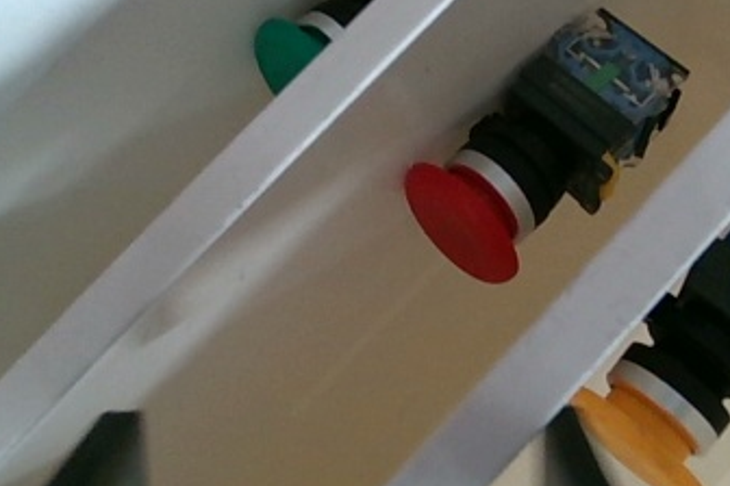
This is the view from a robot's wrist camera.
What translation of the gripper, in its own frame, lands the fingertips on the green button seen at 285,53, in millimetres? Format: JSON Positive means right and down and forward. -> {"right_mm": -24, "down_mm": -75, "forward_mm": 105}
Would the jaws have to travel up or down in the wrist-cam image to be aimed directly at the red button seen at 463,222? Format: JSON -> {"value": "up"}
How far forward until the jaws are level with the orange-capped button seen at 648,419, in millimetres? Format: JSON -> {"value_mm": 46}
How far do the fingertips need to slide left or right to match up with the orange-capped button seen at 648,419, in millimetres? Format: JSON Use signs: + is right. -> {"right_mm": 74}
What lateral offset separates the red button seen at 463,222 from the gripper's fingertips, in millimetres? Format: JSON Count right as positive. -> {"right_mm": 29}
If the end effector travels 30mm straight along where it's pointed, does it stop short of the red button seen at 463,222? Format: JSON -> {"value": true}
